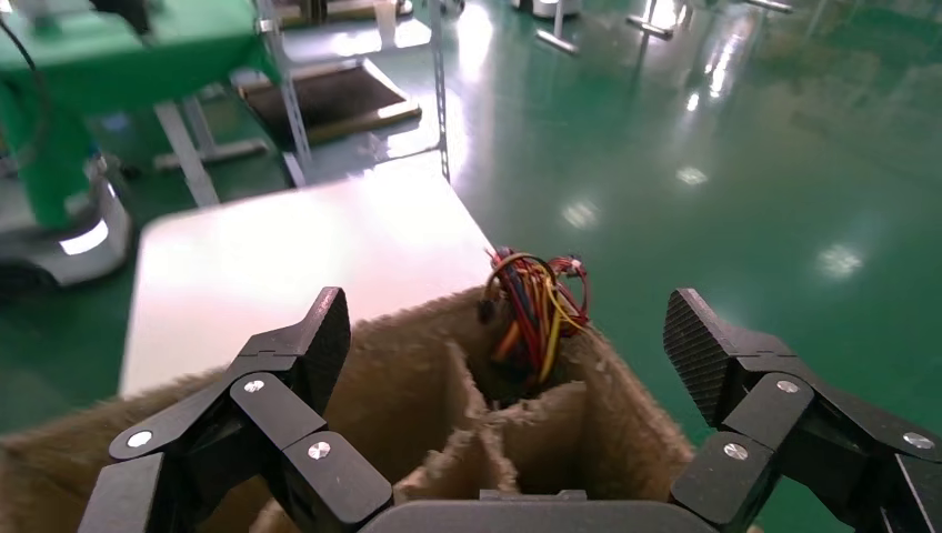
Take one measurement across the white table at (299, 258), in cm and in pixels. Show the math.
Physical span ≈ 59.6 cm
Edge pixels: (130, 311), (464, 207)
Span in pixels = √((464 - 130)² + (311 - 207)²) = 350 px
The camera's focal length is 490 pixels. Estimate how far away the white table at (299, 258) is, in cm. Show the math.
Depth = focal length × physical span / span in pixels = 490 × 59.6 / 350 = 83.4 cm
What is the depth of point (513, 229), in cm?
196.5
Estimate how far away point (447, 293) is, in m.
0.79
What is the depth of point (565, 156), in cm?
240.2
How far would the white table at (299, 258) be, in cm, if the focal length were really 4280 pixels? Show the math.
Depth = focal length × physical span / span in pixels = 4280 × 59.6 / 350 = 728.8 cm
